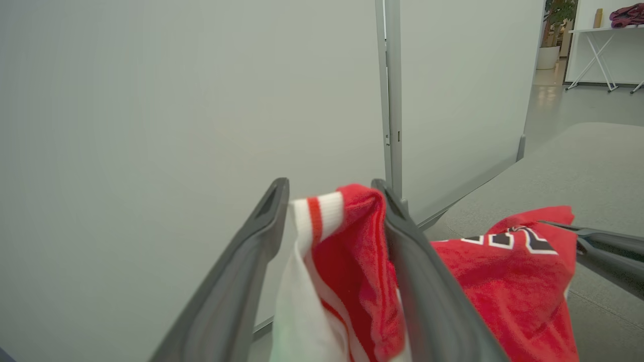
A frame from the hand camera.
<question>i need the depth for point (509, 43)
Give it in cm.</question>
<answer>Approx. 99.8 cm.</answer>
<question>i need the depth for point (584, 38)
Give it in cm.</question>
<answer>Approx. 283.8 cm.</answer>
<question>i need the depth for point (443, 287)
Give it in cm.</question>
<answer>Approx. 6.2 cm.</answer>
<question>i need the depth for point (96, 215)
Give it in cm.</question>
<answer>Approx. 43.3 cm.</answer>
